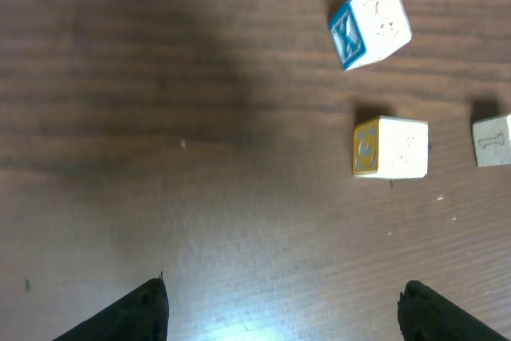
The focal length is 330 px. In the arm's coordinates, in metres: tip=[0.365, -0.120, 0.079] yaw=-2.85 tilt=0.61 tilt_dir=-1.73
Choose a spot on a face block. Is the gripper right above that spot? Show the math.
Face block: pixel (509, 136)
Spot straight below the gripper: (235, 256)
Gap right in the picture ≈ 0.162 m
Gap up in the picture ≈ 0.074 m
Picture right, in the arm's axes = (cos(yaw), sin(yaw)) = (cos(-2.85), sin(-2.85)) = (-0.958, -0.287)
Picture up, in the arm's axes = (-sin(yaw), cos(yaw)) = (0.287, -0.958)
Move = gap right * picture right + gap up * picture up = 0.162 * (-0.958, -0.287) + 0.074 * (0.287, -0.958) = (-0.134, -0.117) m
Target = tip + move = (0.365, -0.120) + (-0.134, -0.117) = (0.231, -0.237) m
Distance to move = sqrt((-0.134)^2 + (-0.117)^2) = 0.178 m
Lined up (within 0.02 m)? 0.178 >= 0.02, so no
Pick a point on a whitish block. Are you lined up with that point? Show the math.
Whitish block: pixel (370, 30)
Spot straight below the gripper: (235, 256)
Gap right in the picture ≈ 0.064 m
Gap up in the picture ≈ 0.123 m
Picture right, in the arm's axes = (cos(yaw), sin(yaw)) = (cos(-2.85), sin(-2.85)) = (-0.958, -0.287)
Picture up, in the arm's axes = (-sin(yaw), cos(yaw)) = (0.287, -0.958)
Move = gap right * picture right + gap up * picture up = 0.064 * (-0.958, -0.287) + 0.123 * (0.287, -0.958) = (-0.026, -0.136) m
Target = tip + move = (0.365, -0.120) + (-0.026, -0.136) = (0.339, -0.256) m
Distance to move = sqrt((-0.026)^2 + (-0.136)^2) = 0.138 m
Lined up (within 0.02 m)? 0.138 >= 0.02, so no
